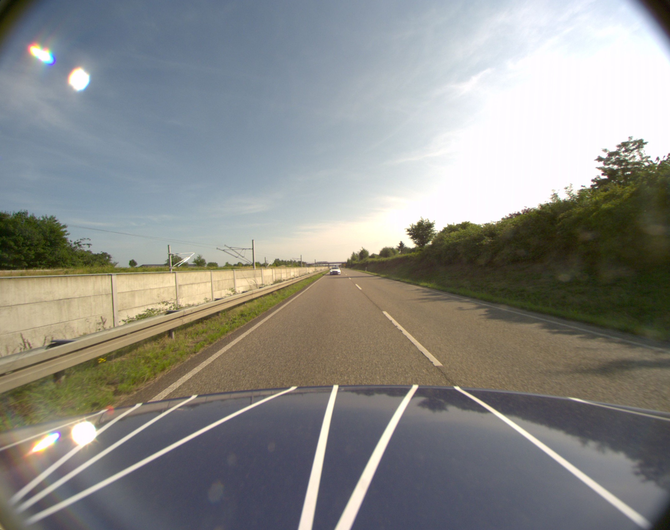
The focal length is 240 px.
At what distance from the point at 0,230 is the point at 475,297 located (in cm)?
6236

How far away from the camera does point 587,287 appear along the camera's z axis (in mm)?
8452

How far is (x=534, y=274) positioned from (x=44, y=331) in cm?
2208

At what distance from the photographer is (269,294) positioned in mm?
11132

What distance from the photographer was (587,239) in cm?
1077

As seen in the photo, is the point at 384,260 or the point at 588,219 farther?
the point at 384,260

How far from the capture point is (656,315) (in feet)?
19.5

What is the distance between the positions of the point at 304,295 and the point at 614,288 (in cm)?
1277

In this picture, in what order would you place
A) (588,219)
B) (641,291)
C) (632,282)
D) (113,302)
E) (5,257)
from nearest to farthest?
(641,291), (632,282), (588,219), (113,302), (5,257)

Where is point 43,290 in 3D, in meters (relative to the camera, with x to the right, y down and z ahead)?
(-12.21, 0.94, 9.80)

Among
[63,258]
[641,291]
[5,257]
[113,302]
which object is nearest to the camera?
[641,291]

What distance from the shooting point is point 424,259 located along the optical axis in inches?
1228

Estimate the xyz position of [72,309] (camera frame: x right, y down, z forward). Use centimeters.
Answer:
(-1211, 189, 1079)

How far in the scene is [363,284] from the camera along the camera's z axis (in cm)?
1806

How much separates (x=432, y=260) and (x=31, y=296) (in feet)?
95.5

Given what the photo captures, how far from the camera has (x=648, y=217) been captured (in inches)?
312

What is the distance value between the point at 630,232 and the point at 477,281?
677cm

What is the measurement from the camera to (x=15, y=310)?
8931 millimetres

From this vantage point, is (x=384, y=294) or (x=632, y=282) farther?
(x=384, y=294)

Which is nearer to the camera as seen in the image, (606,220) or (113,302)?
(606,220)

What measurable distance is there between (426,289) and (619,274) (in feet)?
23.3

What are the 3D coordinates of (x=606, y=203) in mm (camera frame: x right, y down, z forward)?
(10137, -2383, 8819)

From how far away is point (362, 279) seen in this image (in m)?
24.0
